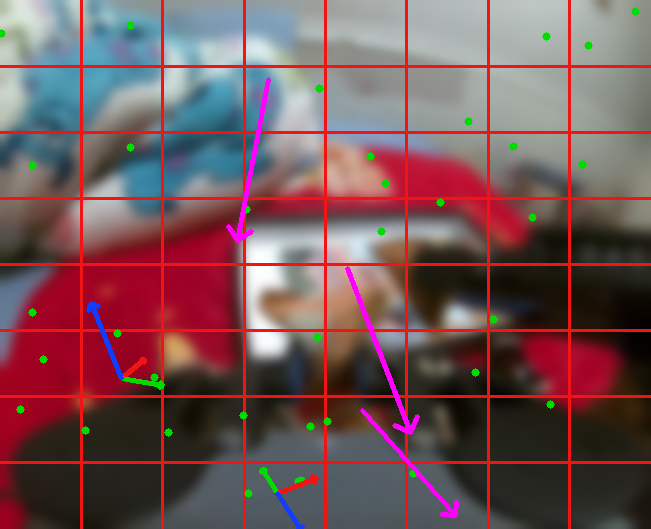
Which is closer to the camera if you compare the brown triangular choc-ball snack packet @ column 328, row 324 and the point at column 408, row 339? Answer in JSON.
{"value": "brown triangular choc-ball snack packet @ column 328, row 324"}

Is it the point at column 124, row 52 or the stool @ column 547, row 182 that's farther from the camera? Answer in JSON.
{"value": "stool @ column 547, row 182"}

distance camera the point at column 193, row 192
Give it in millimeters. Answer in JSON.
{"value_mm": 361}

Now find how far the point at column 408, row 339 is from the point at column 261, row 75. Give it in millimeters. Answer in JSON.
{"value_mm": 379}

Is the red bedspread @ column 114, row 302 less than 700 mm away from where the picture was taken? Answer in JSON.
{"value": true}

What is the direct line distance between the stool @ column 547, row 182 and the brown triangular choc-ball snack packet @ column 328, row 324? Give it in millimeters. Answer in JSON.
{"value_mm": 1228}

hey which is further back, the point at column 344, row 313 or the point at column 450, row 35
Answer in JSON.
{"value": "point at column 450, row 35"}

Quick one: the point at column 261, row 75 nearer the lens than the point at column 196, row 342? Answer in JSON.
{"value": false}

